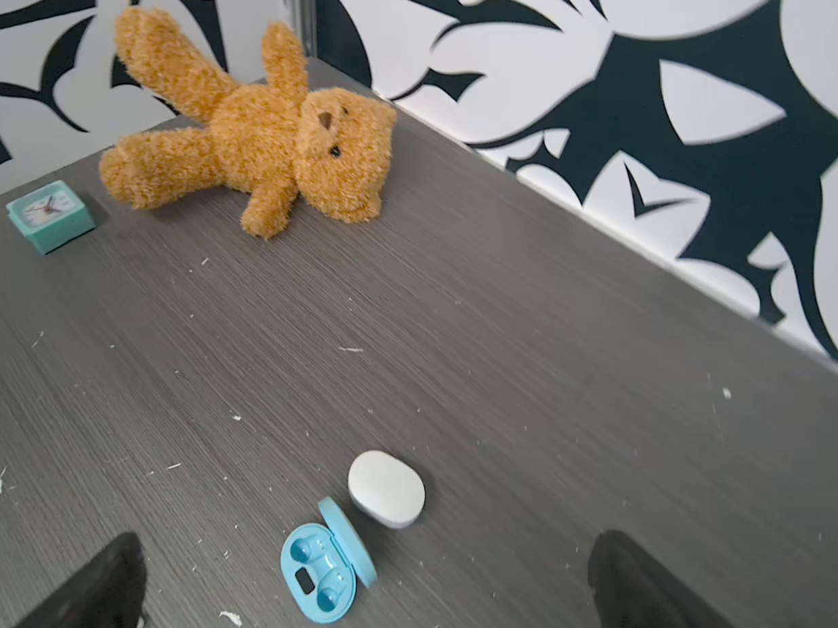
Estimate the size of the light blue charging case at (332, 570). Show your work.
Physical span ≈ 5.7 cm
Edge pixels: (293, 531), (354, 593)
Apparent span = √((354 - 293)² + (593 - 531)²) = 87 px
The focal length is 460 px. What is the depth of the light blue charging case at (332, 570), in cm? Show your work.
Depth = focal length · physical span / apparent span = 460 · 5.7 / 87 = 30.1 cm
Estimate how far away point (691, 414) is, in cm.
42.1
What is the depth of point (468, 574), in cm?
33.2
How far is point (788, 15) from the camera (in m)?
0.391
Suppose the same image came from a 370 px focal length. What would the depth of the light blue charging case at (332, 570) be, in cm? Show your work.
Depth = focal length · physical span / apparent span = 370 · 5.7 / 87 = 24.2 cm
